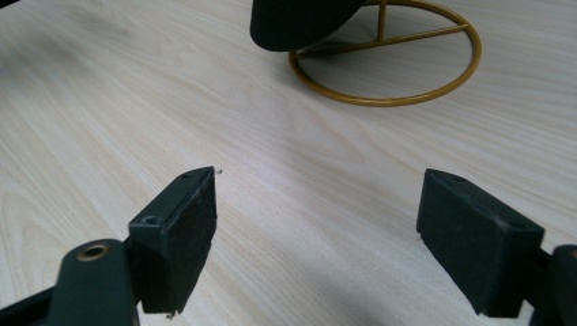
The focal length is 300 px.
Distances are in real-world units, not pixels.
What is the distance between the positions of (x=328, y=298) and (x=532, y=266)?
0.095m

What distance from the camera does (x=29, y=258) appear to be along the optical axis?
0.579 feet

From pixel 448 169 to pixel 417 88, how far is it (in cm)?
7.4

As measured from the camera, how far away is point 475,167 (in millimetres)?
174

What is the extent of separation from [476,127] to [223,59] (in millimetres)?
218

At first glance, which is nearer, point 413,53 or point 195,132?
point 195,132

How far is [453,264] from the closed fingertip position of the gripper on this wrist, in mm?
53

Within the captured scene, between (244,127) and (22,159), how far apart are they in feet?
0.590

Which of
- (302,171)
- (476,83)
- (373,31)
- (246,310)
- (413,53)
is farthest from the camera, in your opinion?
(373,31)

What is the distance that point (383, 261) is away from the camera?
0.487 ft

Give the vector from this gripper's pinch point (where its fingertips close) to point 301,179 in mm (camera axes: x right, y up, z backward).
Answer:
(0, -4, -73)

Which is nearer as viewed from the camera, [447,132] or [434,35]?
[447,132]

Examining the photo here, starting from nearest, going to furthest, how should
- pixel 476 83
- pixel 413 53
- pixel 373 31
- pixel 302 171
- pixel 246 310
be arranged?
pixel 246 310 < pixel 302 171 < pixel 476 83 < pixel 413 53 < pixel 373 31

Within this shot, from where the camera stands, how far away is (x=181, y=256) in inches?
2.83

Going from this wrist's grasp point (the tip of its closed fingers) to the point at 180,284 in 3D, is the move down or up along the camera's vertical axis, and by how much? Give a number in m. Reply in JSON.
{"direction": "down", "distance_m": 0.023}

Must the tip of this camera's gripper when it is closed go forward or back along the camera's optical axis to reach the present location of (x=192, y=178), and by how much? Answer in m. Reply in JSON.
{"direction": "back", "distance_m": 0.025}

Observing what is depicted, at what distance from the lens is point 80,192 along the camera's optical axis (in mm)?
204

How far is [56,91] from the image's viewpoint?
11.31 inches

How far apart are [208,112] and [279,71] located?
71mm

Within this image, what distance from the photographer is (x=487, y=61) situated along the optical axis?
0.750ft

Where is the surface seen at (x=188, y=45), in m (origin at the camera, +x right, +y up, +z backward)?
(-0.103, 0.122, -0.305)

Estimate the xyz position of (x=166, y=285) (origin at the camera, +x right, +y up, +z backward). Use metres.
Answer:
(-0.027, -0.028, -0.066)

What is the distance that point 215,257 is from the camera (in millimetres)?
162

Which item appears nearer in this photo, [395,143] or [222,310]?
[222,310]

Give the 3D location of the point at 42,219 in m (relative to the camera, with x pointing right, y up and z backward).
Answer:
(-0.161, -0.037, -0.193)

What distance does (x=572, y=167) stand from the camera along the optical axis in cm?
16.6
